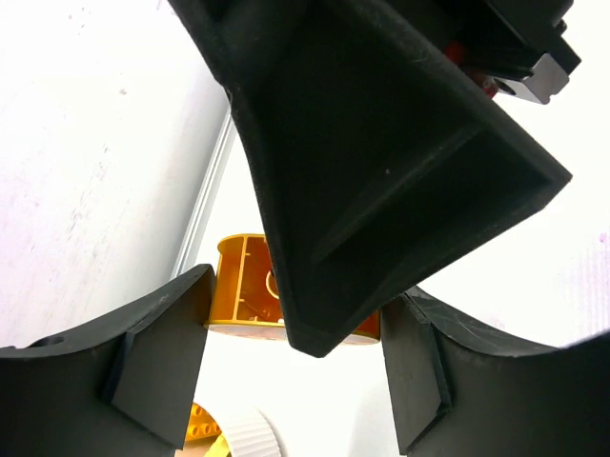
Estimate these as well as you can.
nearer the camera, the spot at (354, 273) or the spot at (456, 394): the spot at (456, 394)
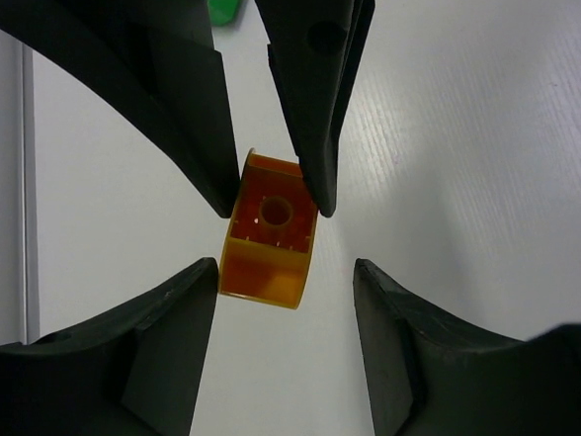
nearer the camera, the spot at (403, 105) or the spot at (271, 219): the spot at (271, 219)
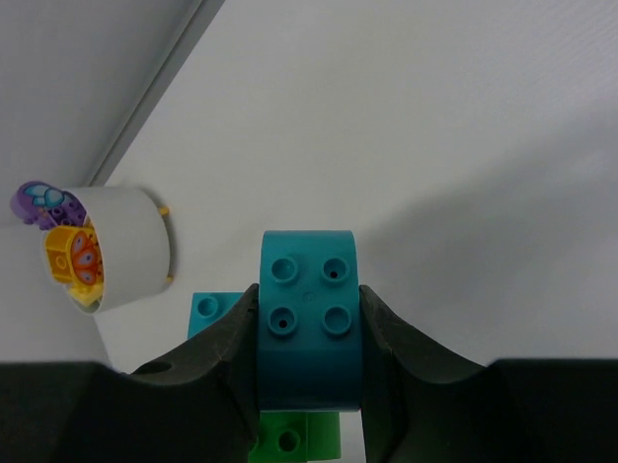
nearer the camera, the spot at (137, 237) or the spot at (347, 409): the spot at (347, 409)
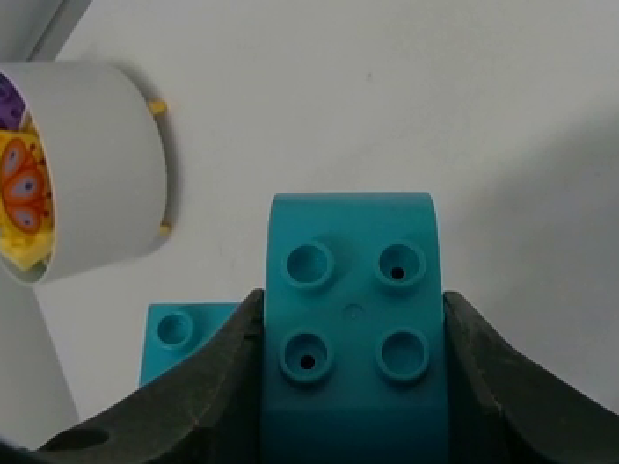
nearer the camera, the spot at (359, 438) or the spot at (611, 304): the spot at (359, 438)
